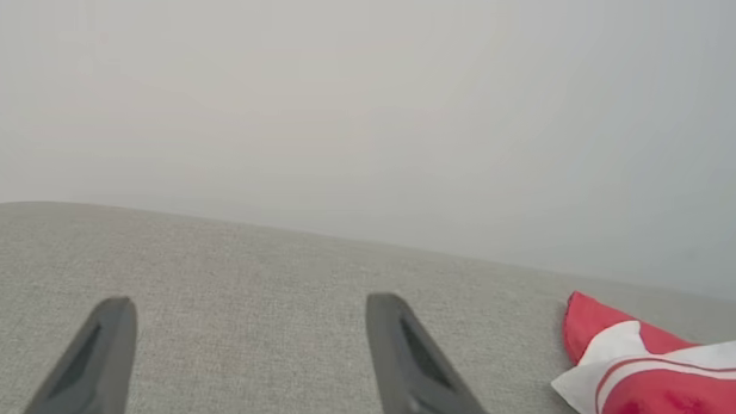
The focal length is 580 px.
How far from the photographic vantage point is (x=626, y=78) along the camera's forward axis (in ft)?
2.23

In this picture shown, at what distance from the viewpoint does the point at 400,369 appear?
0.08m

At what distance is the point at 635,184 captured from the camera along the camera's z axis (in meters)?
0.73

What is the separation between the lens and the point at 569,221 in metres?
0.74

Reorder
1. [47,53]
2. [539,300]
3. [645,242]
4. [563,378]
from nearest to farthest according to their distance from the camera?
[563,378]
[539,300]
[47,53]
[645,242]

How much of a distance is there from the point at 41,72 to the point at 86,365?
0.64 metres

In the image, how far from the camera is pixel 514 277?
494mm

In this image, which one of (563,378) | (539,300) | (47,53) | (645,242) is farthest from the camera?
(645,242)

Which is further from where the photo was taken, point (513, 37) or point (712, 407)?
point (513, 37)

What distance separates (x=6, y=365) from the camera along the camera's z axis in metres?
0.28

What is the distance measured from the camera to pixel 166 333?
325 millimetres

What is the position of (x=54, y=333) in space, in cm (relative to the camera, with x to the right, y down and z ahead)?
(-18.0, 7.3, 30.8)

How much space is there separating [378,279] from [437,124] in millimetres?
290

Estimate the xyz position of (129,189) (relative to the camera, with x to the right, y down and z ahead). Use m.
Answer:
(-0.286, -0.023, 0.675)

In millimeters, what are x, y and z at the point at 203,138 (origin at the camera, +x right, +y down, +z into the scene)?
(-188, -79, 659)

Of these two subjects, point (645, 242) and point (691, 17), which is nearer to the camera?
point (691, 17)

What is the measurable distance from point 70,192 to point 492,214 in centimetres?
51.0

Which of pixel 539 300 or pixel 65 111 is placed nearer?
pixel 539 300

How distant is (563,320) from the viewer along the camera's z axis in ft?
1.40

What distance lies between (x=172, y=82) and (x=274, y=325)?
0.38 metres

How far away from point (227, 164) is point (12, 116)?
0.26 m

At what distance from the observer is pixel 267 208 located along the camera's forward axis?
0.70 m

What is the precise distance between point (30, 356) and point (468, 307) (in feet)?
0.94
